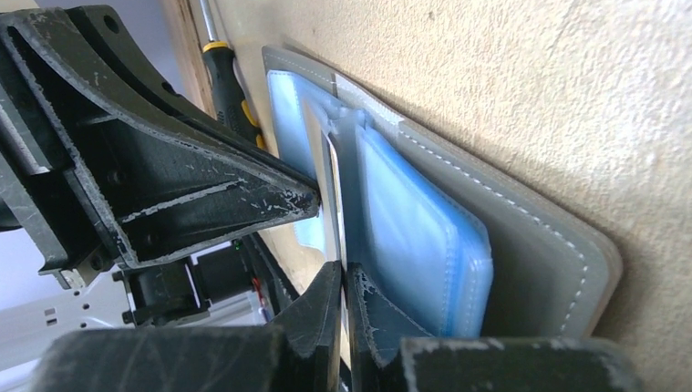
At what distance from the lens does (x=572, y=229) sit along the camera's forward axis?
0.065 metres

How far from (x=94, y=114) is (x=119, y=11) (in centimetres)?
52.8

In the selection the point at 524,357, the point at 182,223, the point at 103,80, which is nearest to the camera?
the point at 524,357

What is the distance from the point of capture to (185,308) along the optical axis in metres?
0.435

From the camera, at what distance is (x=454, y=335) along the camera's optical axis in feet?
0.283

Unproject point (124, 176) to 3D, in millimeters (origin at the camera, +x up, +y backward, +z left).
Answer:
(8, -162, 91)

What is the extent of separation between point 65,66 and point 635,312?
168 millimetres

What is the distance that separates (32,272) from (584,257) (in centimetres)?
82.7

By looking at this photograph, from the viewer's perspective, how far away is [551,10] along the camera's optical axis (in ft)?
0.200

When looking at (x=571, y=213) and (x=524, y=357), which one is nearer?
(x=524, y=357)

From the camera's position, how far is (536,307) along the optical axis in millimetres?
77

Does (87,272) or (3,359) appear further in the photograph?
(3,359)

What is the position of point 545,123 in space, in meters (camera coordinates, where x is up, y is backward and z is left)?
(0.013, -0.068, -0.035)

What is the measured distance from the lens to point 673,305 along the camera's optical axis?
57mm

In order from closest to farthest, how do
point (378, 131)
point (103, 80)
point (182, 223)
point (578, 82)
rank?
point (578, 82) → point (378, 131) → point (103, 80) → point (182, 223)

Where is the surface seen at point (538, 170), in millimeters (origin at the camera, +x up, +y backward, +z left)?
(5, -72, -35)

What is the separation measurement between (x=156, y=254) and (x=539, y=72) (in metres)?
0.161

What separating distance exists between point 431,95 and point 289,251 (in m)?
0.242

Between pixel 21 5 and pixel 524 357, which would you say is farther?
pixel 21 5

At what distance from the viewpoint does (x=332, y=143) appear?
0.124 m

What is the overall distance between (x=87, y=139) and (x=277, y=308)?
31.9cm

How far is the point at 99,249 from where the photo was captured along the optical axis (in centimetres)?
16.1

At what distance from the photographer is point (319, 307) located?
9.3cm
